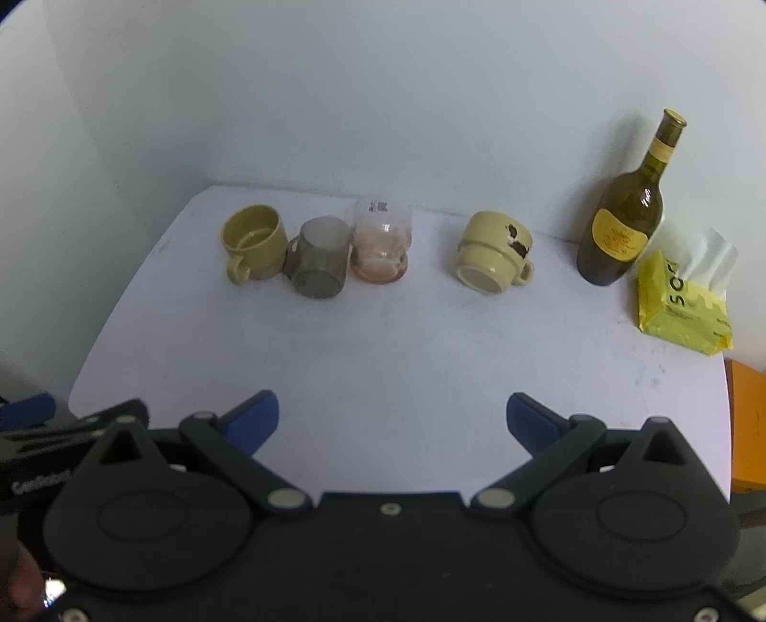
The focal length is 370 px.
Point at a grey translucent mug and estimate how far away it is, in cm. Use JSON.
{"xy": [319, 263], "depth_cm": 41.5}
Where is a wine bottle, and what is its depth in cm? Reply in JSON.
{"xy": [623, 225], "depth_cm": 36.4}
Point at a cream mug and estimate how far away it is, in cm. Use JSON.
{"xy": [493, 259], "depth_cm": 40.8}
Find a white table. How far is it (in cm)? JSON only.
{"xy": [383, 345], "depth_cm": 43.0}
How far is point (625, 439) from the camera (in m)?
0.077
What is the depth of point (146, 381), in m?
0.394
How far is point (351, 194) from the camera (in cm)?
53.0
